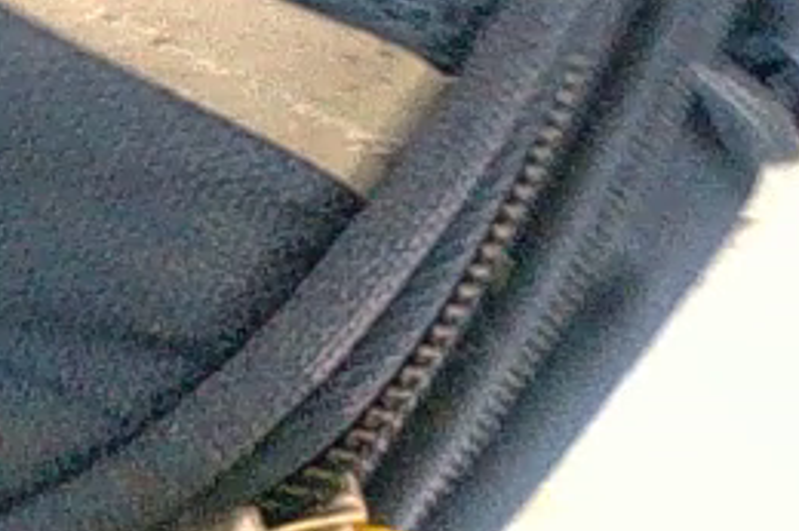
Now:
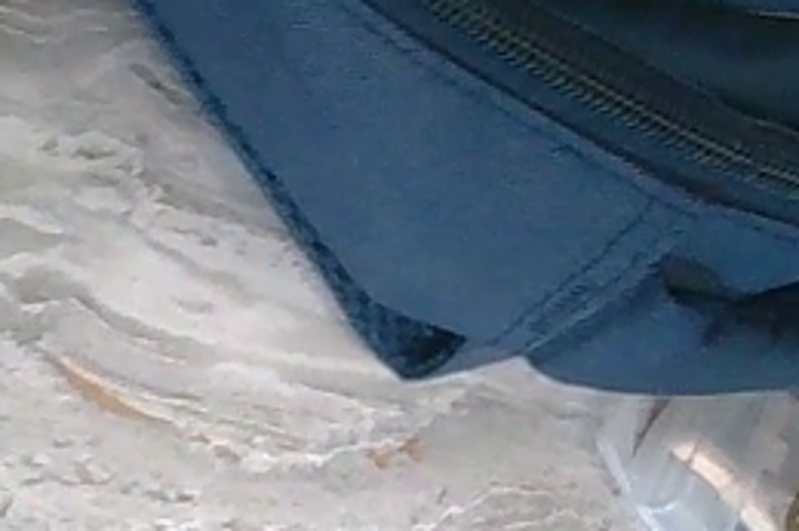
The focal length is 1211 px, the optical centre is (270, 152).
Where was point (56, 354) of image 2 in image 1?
out of view
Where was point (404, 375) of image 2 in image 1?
out of view
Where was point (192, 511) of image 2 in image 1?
out of view
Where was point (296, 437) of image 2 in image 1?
out of view
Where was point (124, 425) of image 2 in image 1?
out of view
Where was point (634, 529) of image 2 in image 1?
out of view
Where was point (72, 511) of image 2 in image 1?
out of view
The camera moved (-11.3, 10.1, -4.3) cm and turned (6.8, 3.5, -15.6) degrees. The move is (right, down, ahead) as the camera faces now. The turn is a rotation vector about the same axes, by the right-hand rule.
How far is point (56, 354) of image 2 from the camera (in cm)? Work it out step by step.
Match in image 1: out of view, so can't triangulate
Estimated depth ≈ 21.2 cm
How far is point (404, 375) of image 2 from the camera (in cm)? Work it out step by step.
Match in image 1: out of view, so can't triangulate
Estimated depth ≈ 23.0 cm
